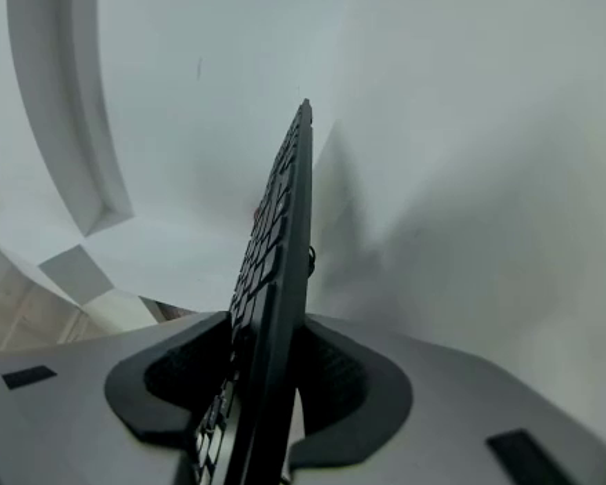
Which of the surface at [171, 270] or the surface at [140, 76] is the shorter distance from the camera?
The surface at [140, 76]
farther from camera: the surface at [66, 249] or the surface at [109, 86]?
The surface at [66, 249]
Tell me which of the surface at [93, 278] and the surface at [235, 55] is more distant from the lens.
The surface at [93, 278]
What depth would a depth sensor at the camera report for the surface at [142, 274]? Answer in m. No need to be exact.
Roughly 0.69 m
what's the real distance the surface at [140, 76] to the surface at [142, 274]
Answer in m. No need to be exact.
Roughly 0.71 m
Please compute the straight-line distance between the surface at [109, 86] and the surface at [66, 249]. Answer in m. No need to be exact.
Roughly 0.65 m
